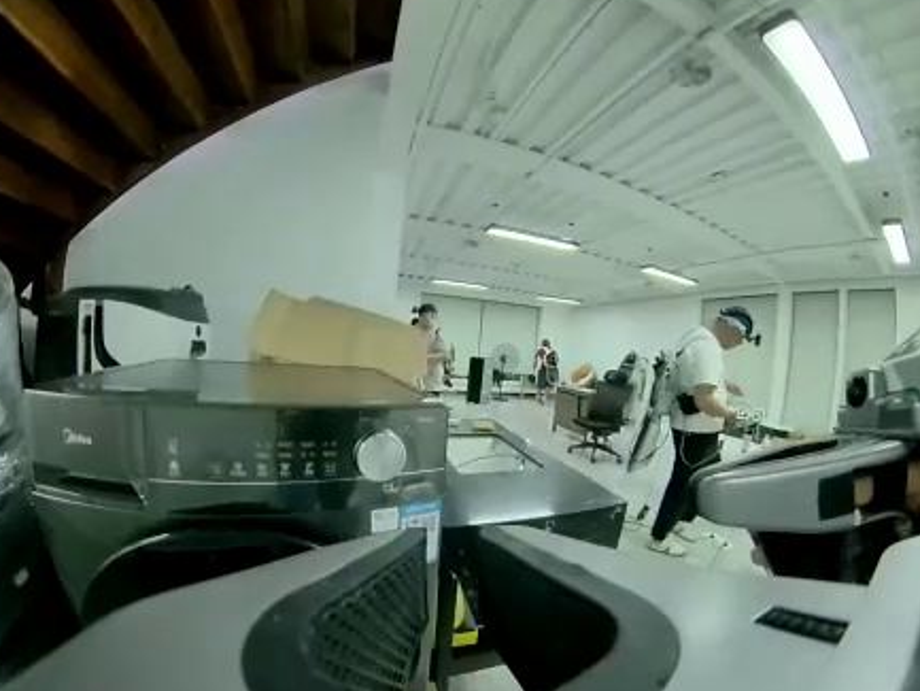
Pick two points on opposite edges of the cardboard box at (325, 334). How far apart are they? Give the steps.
True span ≈ 55.7 cm
Edges: (252, 322), (424, 352)
Span in the image = sqrt((424 - 252)^2 + (352 - 322)^2) = 175 px
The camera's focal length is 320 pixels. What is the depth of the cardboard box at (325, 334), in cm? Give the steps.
Distance = focal length * true span / span in the image = 320 * 55.7 / 175 = 101.9 cm
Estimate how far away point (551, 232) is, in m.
4.013
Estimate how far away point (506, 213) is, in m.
3.616
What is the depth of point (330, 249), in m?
1.473
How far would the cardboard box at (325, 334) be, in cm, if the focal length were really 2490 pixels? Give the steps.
Distance = focal length * true span / span in the image = 2490 * 55.7 / 175 = 792.5 cm
